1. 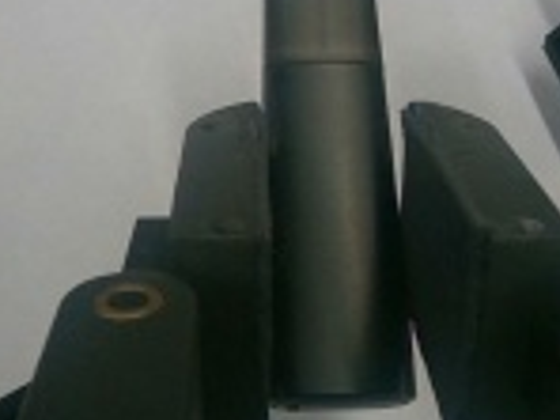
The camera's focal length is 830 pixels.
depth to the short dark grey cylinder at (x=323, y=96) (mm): 118
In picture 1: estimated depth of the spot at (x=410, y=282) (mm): 101
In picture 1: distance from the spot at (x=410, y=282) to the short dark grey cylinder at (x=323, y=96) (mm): 32
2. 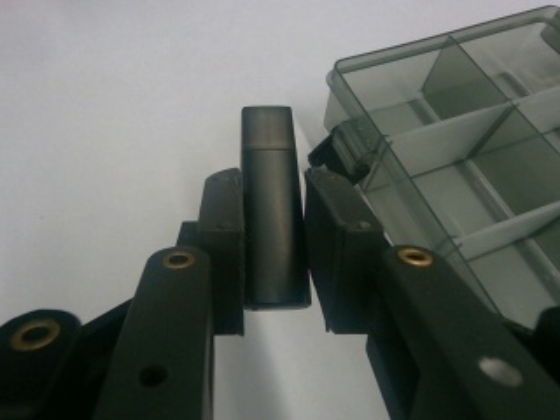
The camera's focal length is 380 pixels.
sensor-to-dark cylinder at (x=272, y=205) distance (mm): 109
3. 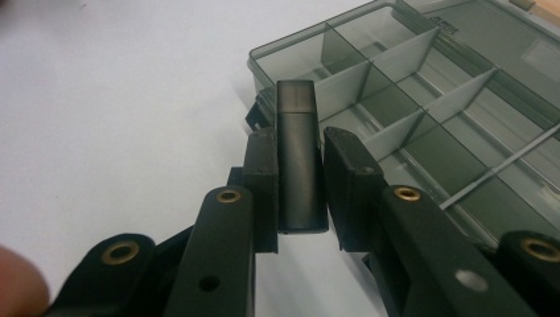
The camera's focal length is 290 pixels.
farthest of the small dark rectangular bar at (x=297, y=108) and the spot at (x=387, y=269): small dark rectangular bar at (x=297, y=108)
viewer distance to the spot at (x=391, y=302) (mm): 68
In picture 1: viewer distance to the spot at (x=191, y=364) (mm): 67
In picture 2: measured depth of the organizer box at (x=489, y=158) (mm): 198
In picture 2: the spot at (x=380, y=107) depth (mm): 220
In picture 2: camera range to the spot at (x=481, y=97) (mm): 188
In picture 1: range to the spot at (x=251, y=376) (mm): 85
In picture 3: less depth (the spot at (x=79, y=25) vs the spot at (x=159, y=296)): spot at (x=159, y=296)
